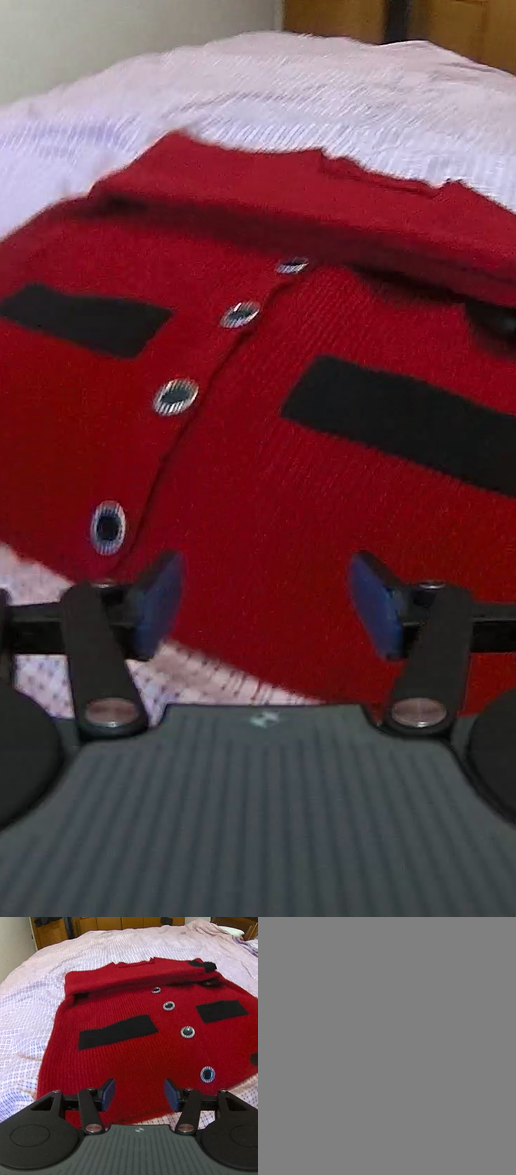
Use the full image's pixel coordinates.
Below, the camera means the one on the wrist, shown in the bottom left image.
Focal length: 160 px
The long black pocket seen at x=117, y=1034 from the bed seen at x=15, y=1031, distance? In centimeters, please.

24.7 centimetres

How long is the long black pocket seen at x=117, y=1034 please? In centimeters, please.

11.9 centimetres

Give me the range from the camera to the long black pocket seen at x=117, y=1034. In centimeters, please.

23.1 centimetres

